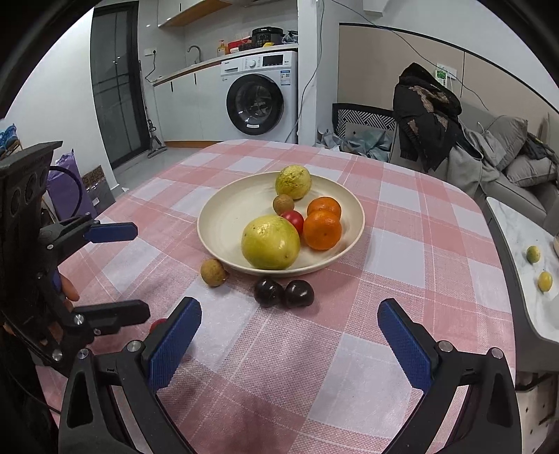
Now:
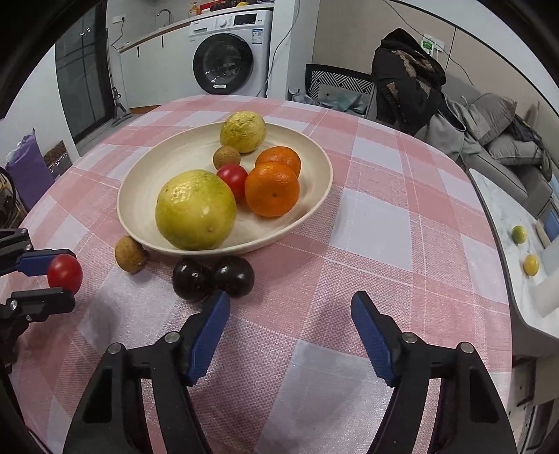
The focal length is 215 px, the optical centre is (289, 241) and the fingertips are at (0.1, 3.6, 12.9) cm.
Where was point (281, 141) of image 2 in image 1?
[323, 190]
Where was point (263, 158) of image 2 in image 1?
[314, 206]
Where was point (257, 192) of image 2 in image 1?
[313, 232]
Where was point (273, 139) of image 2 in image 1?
[317, 188]
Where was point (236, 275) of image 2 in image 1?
[302, 288]
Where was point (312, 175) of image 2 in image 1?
[349, 218]
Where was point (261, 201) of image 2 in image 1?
[316, 238]
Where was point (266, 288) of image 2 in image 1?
[319, 299]
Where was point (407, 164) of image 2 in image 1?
[425, 203]
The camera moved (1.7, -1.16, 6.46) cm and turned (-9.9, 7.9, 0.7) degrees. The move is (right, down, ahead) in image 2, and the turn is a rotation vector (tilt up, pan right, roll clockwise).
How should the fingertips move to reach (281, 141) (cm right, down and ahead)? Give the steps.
Match in image 1: (323, 190)
Lens distortion: too large to triangulate
Depth by eye ≈ 23.3 cm
Right of the camera ≈ -0.9 cm
Down from the camera ≈ -11.7 cm
From the fingertips = (right, down, depth) - fingertips = (-0.9, -11.7, 23.3) - (0.1, 3.6, 12.9) = (-1.0, -15.3, 10.4) cm
Between the fingers? no
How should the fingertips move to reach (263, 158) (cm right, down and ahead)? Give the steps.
Match in image 1: (314, 206)
Lens distortion: too large to triangulate
Depth by eye ≈ 17.5 cm
Right of the camera ≈ -2.2 cm
Down from the camera ≈ -7.1 cm
From the fingertips = (right, down, depth) - fingertips = (-2.2, -7.1, 17.5) - (0.1, 3.6, 12.9) = (-2.3, -10.7, 4.6) cm
Between the fingers? no
